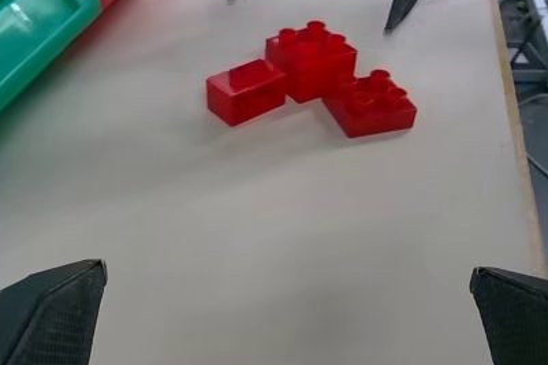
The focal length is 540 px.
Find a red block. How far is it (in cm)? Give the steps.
Location: (313, 55)
Edges: (296, 30), (333, 89)
Apparent span = sqrt((333 - 296)^2 + (89 - 30)^2) = 70 px
Actual span ≈ 3.1 cm
Depth = focal length * actual span / apparent span = 540 * 3.1 / 70 = 23.9 cm
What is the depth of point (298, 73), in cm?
22.8
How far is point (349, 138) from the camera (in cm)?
23.0
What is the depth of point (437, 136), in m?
0.23
